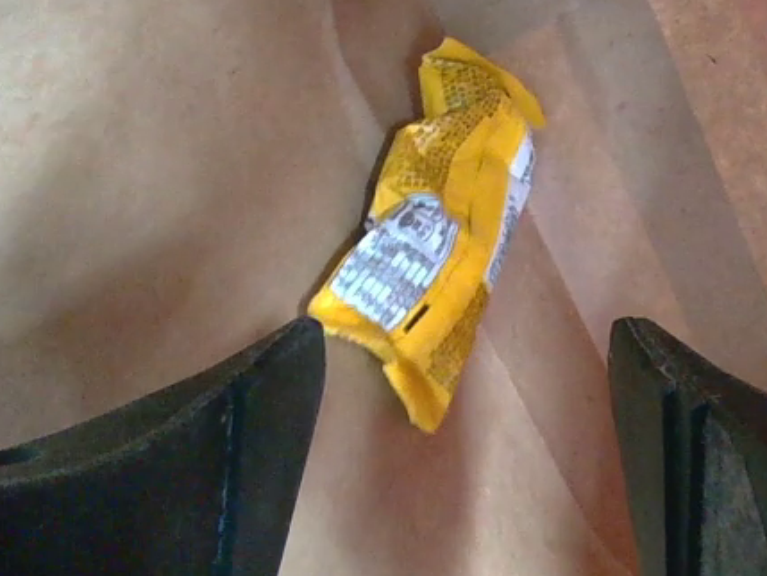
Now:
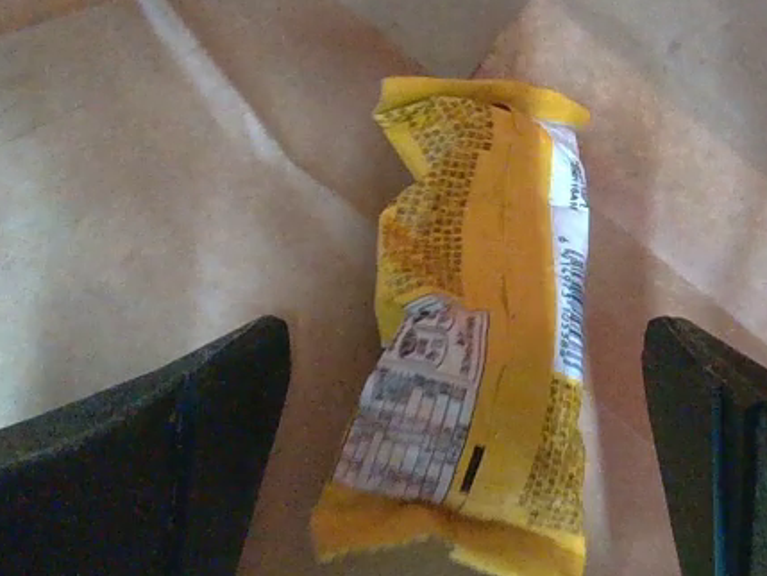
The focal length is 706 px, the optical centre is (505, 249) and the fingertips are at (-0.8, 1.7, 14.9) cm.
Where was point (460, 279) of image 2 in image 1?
[443, 194]
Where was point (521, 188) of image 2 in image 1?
[497, 153]
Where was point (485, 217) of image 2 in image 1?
[469, 161]
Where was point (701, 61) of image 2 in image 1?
[633, 124]
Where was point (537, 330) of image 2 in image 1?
[483, 248]
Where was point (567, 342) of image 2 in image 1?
[494, 264]
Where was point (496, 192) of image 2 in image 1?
[481, 147]
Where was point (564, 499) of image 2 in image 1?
[455, 365]
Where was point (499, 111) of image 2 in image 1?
[504, 95]
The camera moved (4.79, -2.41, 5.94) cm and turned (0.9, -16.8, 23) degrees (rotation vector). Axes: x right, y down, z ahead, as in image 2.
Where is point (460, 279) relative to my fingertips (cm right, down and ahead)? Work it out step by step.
In image 1: (443, 194)
Lens distortion: small
Corrected for the turn = (443, 194) rotated by (-0.9, 16.8, -23) degrees = (632, 192)
Shift in x = 632 - 460 = 172 px
Pixels from centre = 632 - 505 = 127 px
Depth = (focal length * move right - pixels from centre * move ahead) / shift = (706 * 4.79 - 127 * 5.94) / 172 = (3381.74 - 754.38) / 172 = 2627.36 / 172 = 15.3 cm
Right of the camera = (x - centre x) * depth / focal length = (460 - 505) * 15.3 / 706 = -1.0 cm
Down from the camera = (y - centre y) * depth / focal length = (279 - 249) * 15.3 / 706 = 0.7 cm
From the fingertips = (right, down, depth) - fingertips = (-1.0, 0.7, 15.3) - (-0.8, 1.7, 14.9) = (-0.2, -1.0, 0.4) cm
Between the fingers? maybe
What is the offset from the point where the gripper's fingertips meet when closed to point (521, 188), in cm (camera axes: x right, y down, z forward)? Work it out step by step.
In image 1: (497, 153)
Lens distortion: small
Corrected for the turn = (497, 153) rotated by (-0.9, 16.8, -23) degrees = (667, 130)
Shift in x = 667 - 521 = 146 px
Pixels from centre = 667 - 505 = 162 px
Depth = (focal length * move right - pixels from centre * move ahead) / shift = (706 * 4.79 - 162 * 5.94) / 146 = (3381.74 - 962.28) / 146 = 2419.46 / 146 = 16.6 cm
Right of the camera = (x - centre x) * depth / focal length = (521 - 505) * 16.6 / 706 = 0.4 cm
Down from the camera = (y - centre y) * depth / focal length = (188 - 249) * 16.6 / 706 = -1.4 cm
From the fingertips = (right, down, depth) - fingertips = (0.4, -1.4, 16.6) - (-0.8, 1.7, 14.9) = (1.2, -3.1, 1.7) cm
Between the fingers? no
